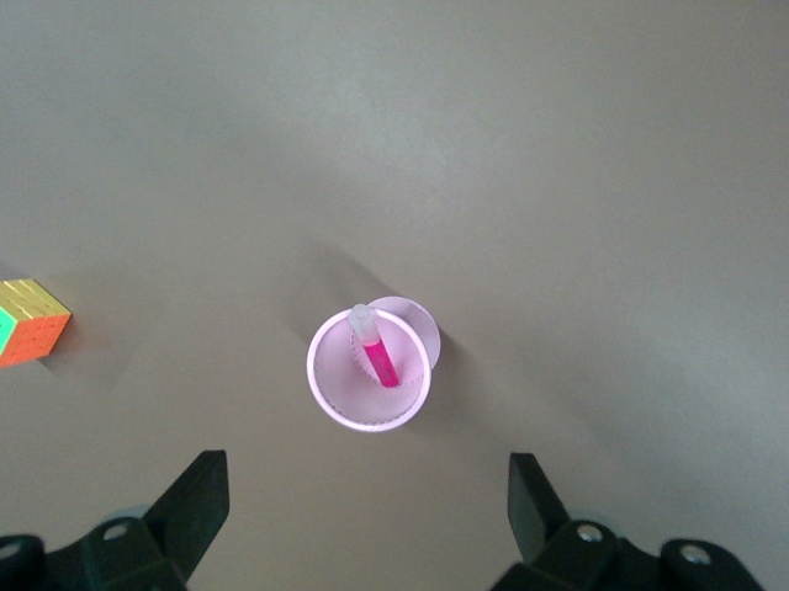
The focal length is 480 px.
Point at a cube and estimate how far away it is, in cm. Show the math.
Pixel: (31, 323)
Opposite edges: (35, 282), (35, 358)
Span in pixels = 358 - 282 = 76 px
Physical span ≈ 7.9 cm
Depth = focal length · physical span / span in pixels = 480 · 7.9 / 76 = 49.9 cm
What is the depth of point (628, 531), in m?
0.407
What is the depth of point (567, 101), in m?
0.371
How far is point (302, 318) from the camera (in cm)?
44.3
